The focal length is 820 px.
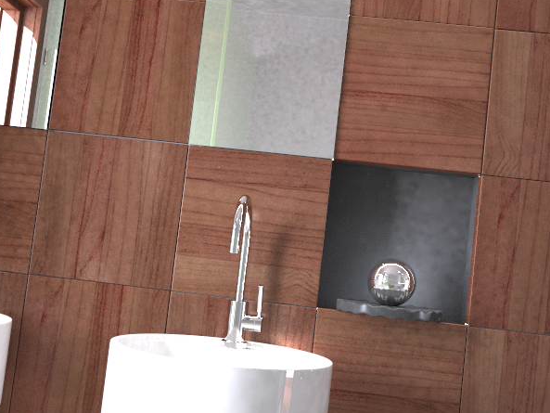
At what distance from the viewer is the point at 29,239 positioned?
71.1 inches

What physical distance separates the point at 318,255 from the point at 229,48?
1.61 ft

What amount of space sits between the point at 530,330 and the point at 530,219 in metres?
0.23

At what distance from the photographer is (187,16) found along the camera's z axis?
1.81 m

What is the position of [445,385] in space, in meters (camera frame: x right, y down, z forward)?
(0.35, 0.37, 1.71)

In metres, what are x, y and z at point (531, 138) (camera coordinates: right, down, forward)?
(0.54, -0.14, 1.73)

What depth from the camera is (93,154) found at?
1.81 meters

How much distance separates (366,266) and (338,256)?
0.07 metres

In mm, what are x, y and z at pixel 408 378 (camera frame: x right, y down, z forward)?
(278, 357, 1719)

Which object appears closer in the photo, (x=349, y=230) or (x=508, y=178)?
(x=508, y=178)

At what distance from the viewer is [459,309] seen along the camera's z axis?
184cm

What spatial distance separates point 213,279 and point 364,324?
333 millimetres

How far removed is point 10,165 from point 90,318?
0.38 metres

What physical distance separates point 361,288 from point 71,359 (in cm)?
65

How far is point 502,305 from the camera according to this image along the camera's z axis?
1.71m

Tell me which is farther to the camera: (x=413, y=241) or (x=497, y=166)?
(x=413, y=241)

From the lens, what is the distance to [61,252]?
5.90 feet

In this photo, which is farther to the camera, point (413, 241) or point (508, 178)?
point (413, 241)

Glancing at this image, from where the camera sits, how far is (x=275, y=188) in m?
1.77

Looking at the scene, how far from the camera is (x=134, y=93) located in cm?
181

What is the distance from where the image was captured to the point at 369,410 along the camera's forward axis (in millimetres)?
1721
